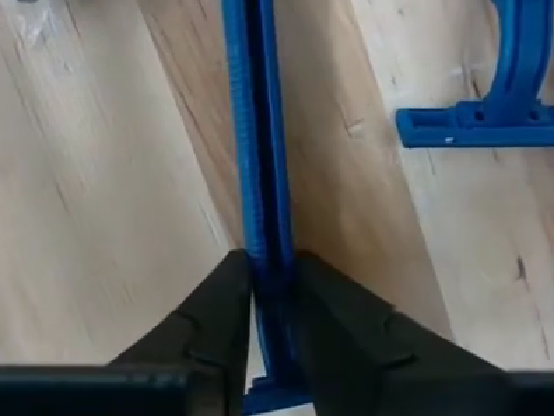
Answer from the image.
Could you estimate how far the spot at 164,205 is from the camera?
9.7 cm, roughly.
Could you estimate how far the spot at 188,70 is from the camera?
9.2 cm, roughly.
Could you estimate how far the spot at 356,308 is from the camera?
7.7 cm, roughly.
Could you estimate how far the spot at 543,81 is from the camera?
9.4 cm, roughly.
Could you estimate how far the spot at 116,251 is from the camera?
9.9 cm, roughly.
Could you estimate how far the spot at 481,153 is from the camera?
9.7 cm, roughly.
